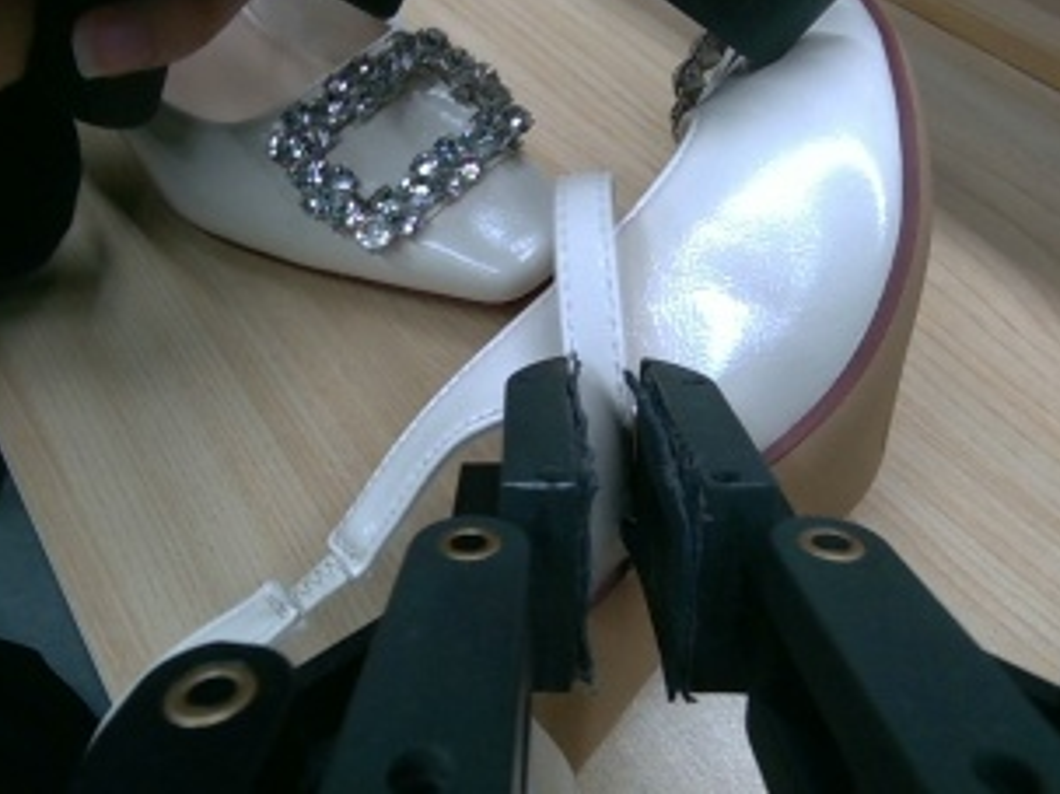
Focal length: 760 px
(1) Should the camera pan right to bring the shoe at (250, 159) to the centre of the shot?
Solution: no
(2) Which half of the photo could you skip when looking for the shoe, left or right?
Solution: right
